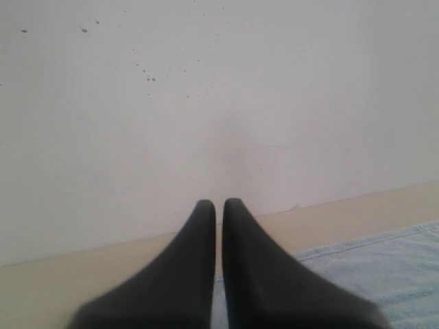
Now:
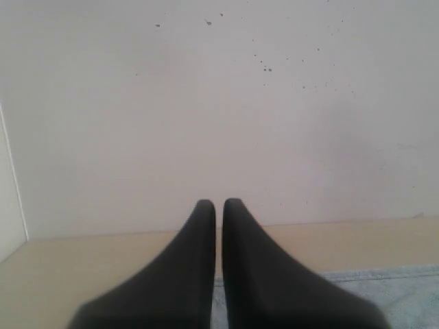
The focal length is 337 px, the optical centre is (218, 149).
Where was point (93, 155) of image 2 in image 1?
out of view
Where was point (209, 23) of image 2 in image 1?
[84, 31]
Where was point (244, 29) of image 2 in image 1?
[123, 38]
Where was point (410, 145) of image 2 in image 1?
[284, 146]
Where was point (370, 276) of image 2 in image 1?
hidden
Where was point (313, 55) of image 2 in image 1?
[194, 66]
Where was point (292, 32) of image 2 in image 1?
[172, 43]
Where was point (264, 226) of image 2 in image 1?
[159, 236]
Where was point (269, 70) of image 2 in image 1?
[153, 79]
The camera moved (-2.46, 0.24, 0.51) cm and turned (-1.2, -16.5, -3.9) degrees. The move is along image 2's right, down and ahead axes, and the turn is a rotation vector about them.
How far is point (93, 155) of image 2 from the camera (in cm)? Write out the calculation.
In image 1: out of view, so can't triangulate
Depth ≈ 69.5 cm
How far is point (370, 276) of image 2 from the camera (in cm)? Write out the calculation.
In image 1: hidden, so can't triangulate
Depth ≈ 50.8 cm
